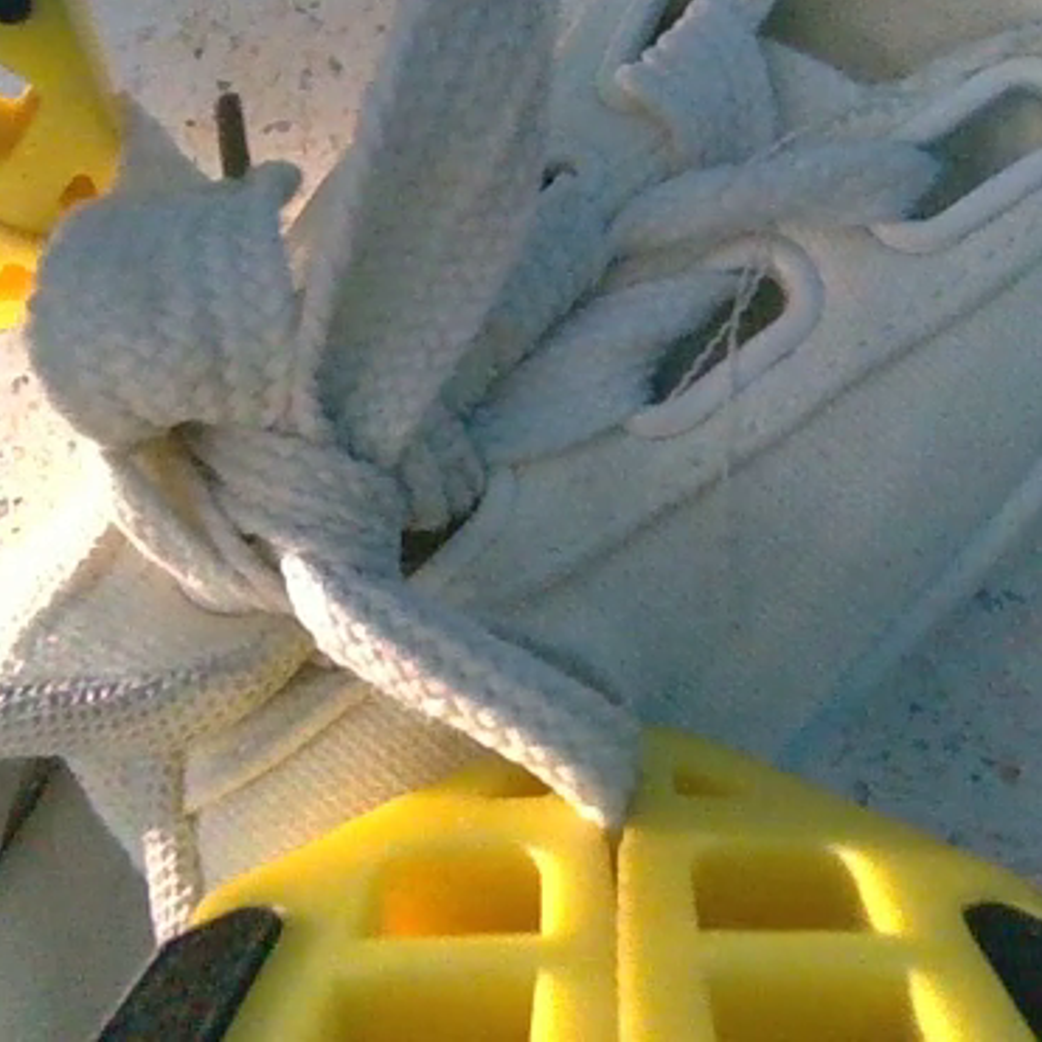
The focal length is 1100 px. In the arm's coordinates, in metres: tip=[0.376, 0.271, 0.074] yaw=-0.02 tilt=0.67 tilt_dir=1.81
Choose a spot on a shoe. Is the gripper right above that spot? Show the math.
Shoe: at (706, 304)
Going straight down, the gripper lands at: (708, 706)
Error right in the picture ≈ 0.008 m
Error up in the picture ≈ 0.043 m
Picture right, in the arm's axes = (cos(yaw), sin(yaw)) = (cos(-0.02), sin(-0.02)) = (1.000, -0.020)
Picture up, in the arm's axes = (-sin(yaw), cos(yaw)) = (0.020, 1.000)
Move = error right × picture right + error up × picture up = 0.008 × (1.000, -0.020) + 0.043 × (0.020, 1.000) = (0.009, 0.043) m
Target = tip + move = (0.376, 0.271) + (0.009, 0.043) = (0.385, 0.314) m
Length of the move = √(0.009² + 0.043²) = 0.044 m
Lined up (within 0.02 m)? 0.044 ≥ 0.02, so no
